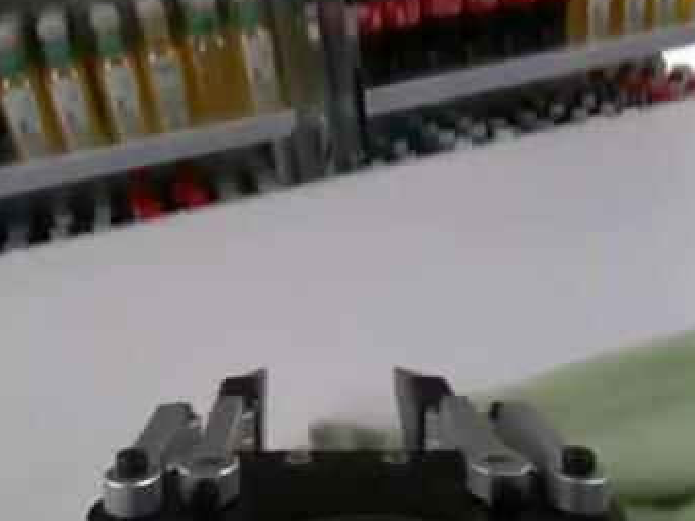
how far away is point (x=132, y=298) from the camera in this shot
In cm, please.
Around 43.3 cm.
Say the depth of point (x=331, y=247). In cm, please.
I'd estimate 47.6 cm.
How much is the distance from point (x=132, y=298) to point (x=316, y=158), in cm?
Straight line: 65.9 cm.
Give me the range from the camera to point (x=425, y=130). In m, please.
Roughly 1.338 m.
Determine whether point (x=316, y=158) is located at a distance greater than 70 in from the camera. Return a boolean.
False
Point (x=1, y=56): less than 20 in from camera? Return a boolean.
False
